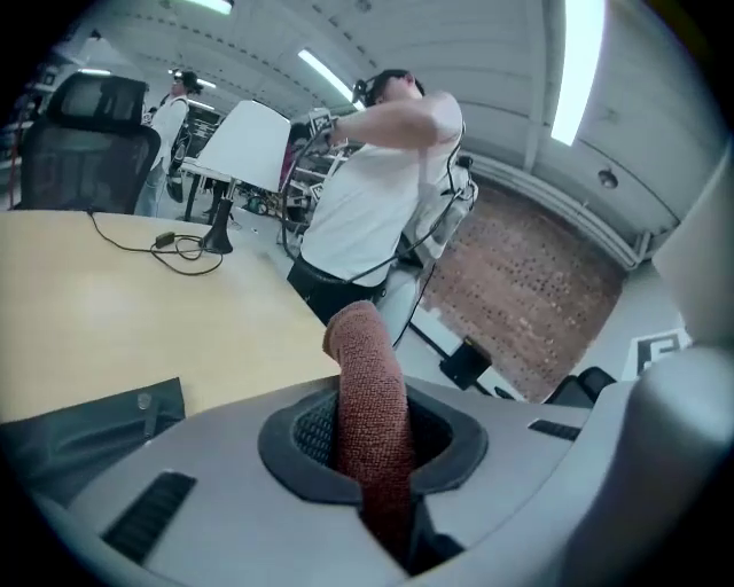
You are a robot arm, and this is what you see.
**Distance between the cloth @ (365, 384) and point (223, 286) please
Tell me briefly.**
Straight line: 0.371 m.

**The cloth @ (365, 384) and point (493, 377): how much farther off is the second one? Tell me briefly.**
About 1.714 m.

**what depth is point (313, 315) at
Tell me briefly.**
The depth is 0.386 m.

